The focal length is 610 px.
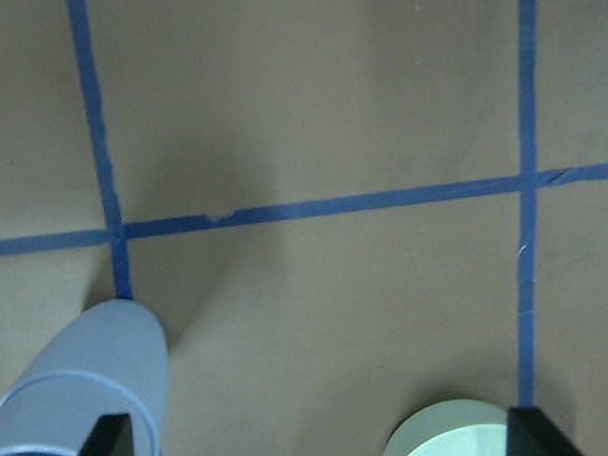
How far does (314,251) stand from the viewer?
365 mm

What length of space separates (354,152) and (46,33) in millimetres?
179

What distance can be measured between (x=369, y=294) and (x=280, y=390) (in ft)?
0.278

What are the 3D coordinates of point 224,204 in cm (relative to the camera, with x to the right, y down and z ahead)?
(-4.6, -1.3, 35.3)

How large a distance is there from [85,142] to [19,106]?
1.58 inches

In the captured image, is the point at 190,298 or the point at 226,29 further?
the point at 190,298

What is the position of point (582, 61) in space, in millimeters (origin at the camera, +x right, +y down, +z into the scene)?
(154, -92, 344)

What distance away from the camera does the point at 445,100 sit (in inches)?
13.56

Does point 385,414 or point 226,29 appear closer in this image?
point 226,29

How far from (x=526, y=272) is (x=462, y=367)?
0.237 ft

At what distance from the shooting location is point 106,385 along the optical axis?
0.885ft

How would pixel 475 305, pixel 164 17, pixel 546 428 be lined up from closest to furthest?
pixel 546 428 → pixel 164 17 → pixel 475 305

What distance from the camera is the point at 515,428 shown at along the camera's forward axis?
0.144m

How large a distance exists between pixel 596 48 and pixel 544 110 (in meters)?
0.043

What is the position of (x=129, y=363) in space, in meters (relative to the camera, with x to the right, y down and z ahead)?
(-0.083, 0.065, 0.292)

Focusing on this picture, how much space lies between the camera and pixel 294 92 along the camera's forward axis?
0.336 meters

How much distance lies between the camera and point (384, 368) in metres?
0.393

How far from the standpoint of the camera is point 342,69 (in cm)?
33.4

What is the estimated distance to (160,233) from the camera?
13.98 inches

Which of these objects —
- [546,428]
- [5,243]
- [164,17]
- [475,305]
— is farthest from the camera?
[475,305]

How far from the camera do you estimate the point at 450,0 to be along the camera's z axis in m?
0.328

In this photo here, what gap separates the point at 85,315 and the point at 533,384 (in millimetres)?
281

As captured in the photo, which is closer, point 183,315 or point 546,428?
point 546,428
